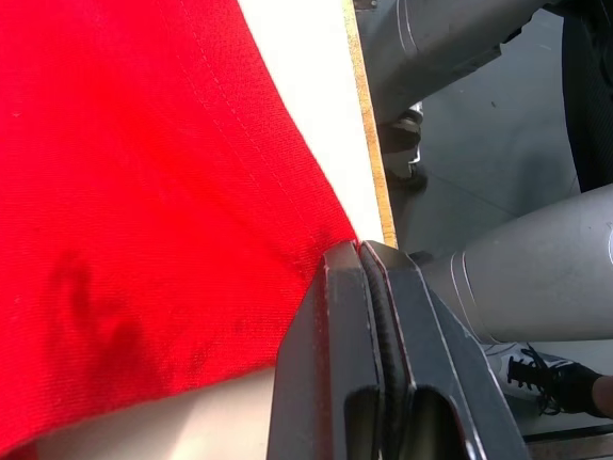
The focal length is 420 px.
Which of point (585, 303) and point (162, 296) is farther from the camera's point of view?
point (585, 303)

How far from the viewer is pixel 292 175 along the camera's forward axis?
0.340 feet

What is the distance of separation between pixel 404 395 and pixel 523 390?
2.741 feet

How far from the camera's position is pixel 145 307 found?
9.9 centimetres

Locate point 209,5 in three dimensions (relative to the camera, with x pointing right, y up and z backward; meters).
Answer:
(-0.028, 0.064, -0.117)

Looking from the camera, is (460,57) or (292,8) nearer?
(292,8)

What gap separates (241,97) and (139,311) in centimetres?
5.8

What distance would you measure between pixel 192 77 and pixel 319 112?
38 mm

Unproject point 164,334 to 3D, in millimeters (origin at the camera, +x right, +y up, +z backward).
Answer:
(-33, -24, -97)

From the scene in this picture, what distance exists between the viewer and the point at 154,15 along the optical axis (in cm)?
11.6

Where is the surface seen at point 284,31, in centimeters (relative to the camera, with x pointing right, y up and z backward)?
(-0.7, 6.1, -12.7)

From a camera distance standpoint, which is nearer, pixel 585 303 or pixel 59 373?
pixel 59 373

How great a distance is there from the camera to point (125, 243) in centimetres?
10.3

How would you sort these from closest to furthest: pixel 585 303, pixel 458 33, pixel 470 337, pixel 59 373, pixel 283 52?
pixel 470 337 → pixel 59 373 → pixel 283 52 → pixel 585 303 → pixel 458 33

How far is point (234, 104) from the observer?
0.106 m

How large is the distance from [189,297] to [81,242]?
30 mm

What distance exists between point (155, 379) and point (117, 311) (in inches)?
0.71

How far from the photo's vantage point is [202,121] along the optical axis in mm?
106

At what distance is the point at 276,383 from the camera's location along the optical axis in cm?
6.5

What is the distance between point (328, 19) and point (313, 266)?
0.082 metres

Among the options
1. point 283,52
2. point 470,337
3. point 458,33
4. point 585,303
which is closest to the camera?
point 470,337

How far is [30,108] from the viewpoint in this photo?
0.366ft

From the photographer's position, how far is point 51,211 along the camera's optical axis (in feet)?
0.339
